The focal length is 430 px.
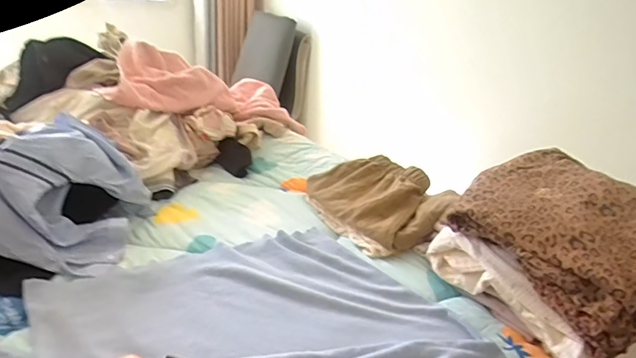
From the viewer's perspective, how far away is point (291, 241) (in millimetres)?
768

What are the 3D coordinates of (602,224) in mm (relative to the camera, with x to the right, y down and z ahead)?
(377, 61, 567)

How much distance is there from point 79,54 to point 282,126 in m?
0.545

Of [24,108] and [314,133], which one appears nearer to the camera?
[24,108]

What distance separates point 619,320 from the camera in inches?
19.60

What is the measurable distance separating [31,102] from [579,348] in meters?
1.204

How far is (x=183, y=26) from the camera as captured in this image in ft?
8.484

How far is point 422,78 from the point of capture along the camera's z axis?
74.43 inches

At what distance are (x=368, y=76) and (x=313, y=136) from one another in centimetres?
66.5

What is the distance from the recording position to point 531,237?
57.1 centimetres

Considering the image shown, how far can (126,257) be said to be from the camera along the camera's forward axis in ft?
2.324

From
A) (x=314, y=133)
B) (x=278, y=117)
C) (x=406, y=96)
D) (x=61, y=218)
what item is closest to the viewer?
(x=61, y=218)

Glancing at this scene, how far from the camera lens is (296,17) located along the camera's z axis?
7.997ft

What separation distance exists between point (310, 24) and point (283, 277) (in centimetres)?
194.9

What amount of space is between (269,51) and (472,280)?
1977mm

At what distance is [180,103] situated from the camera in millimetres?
1076

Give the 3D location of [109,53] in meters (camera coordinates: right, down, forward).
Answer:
(-0.555, -0.334, 1.139)

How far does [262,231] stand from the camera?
2.640ft

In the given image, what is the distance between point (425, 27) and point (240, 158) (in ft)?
3.380

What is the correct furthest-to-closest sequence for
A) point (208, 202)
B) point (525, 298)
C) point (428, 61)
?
point (428, 61) → point (208, 202) → point (525, 298)

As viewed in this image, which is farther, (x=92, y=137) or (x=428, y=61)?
(x=428, y=61)

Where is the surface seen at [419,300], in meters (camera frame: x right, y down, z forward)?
(0.150, 0.180, 0.634)

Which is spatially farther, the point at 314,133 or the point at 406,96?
the point at 314,133
